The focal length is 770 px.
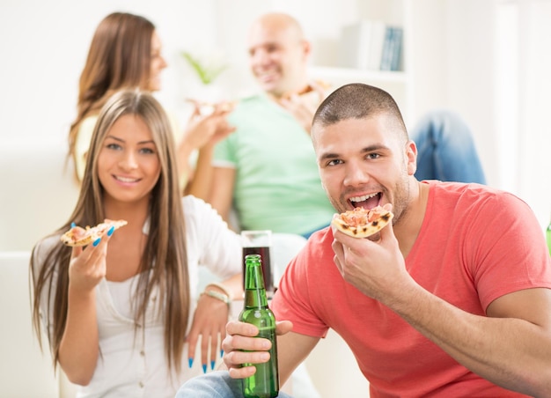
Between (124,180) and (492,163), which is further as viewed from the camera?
(492,163)

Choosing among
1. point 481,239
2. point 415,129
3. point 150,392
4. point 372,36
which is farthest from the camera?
point 372,36

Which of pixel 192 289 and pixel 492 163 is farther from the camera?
pixel 492 163

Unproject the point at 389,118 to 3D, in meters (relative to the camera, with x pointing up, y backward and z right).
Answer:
(0.17, -1.63, 0.24)

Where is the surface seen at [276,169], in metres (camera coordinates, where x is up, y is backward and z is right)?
(0.13, -3.42, 0.01)

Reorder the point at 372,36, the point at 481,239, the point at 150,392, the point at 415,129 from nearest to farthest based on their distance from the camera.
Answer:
the point at 481,239 < the point at 150,392 < the point at 415,129 < the point at 372,36

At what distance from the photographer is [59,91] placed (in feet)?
13.0

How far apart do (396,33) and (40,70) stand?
217 centimetres

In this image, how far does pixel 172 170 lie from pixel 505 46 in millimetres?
2987

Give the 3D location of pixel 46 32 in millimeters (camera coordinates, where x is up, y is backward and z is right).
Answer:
(856, -3941, -1177)

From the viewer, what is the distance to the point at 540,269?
57.1 inches

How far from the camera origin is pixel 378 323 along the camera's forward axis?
1.63m

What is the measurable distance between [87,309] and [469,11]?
3.58m

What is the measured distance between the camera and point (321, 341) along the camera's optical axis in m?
2.40

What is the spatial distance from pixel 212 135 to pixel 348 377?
1.23 metres

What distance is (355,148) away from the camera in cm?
160

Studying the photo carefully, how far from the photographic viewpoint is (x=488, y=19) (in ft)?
15.3

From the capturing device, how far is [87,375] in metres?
2.18

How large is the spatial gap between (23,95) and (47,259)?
1860mm

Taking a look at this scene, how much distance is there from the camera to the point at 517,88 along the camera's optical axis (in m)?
4.55

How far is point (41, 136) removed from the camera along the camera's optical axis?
390 centimetres

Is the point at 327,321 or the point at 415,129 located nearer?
the point at 327,321

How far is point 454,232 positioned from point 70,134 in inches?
74.1
